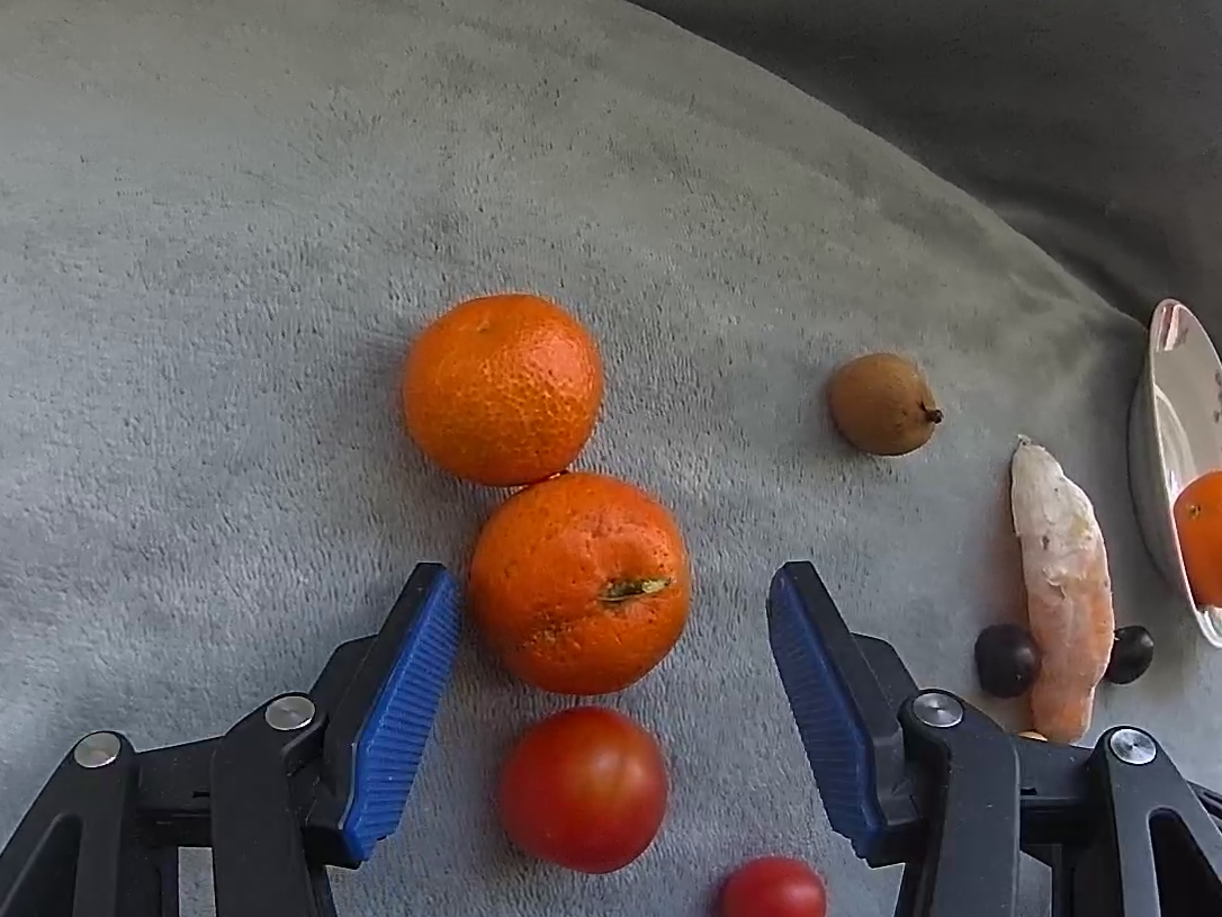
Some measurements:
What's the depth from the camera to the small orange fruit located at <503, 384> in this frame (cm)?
11.6 cm
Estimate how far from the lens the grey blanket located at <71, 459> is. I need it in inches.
4.0 in
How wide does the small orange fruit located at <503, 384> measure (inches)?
1.4 in
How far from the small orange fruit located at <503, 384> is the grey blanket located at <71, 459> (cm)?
8.7 cm
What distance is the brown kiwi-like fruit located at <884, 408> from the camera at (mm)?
167 mm
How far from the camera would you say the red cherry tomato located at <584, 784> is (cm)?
10.7 cm
